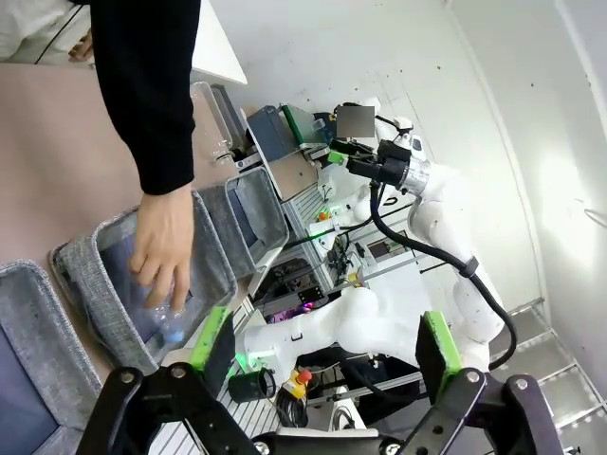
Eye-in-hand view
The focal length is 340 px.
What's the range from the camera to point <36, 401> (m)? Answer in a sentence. From the lens, point <36, 401> is about 0.277 m away.
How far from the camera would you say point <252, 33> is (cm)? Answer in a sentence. The distance from the camera to point <252, 33> is 339.3 cm.
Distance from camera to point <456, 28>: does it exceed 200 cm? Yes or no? Yes.
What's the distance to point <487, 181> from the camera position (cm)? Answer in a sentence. The distance from the camera to point <487, 181> is 359.6 cm.
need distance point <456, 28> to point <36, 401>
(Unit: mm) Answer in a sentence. Measured point to point, point <456, 28> and point <36, 401> are 4406 mm apart.
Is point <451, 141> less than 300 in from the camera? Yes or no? Yes.
